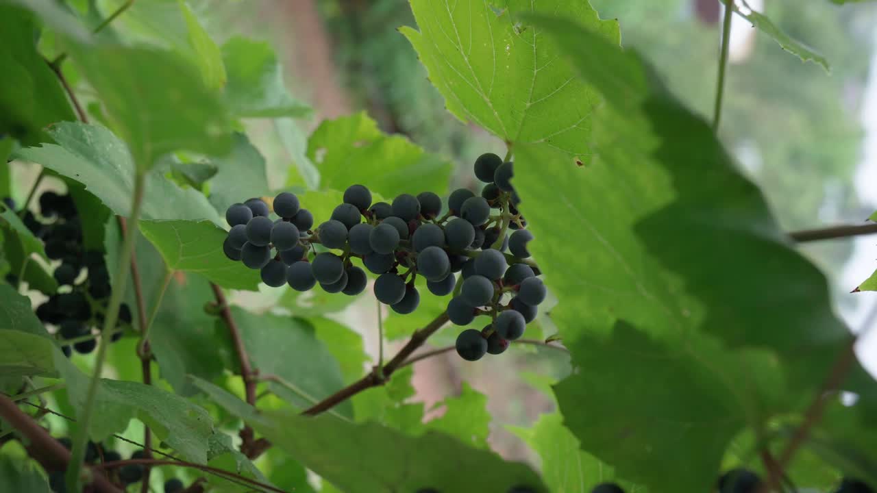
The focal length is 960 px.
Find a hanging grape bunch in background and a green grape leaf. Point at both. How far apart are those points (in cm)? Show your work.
Hanging grape bunch in background: at (407, 253), depth ≈ 34.4 cm
Green grape leaf: at (116, 174), depth ≈ 37.6 cm
Offset in the image plane ≈ 11.9 cm
Depth offset = 37.6 - 34.4 = 3.2 cm
Straight-line distance = √(offset in the image plane² + depth offset²) = √(11.9² + 3.2²) = 12.3 cm
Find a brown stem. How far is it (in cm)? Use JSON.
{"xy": [244, 365], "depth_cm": 45.8}
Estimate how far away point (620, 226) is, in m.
0.273
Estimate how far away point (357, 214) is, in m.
0.347
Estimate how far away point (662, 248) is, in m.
0.248
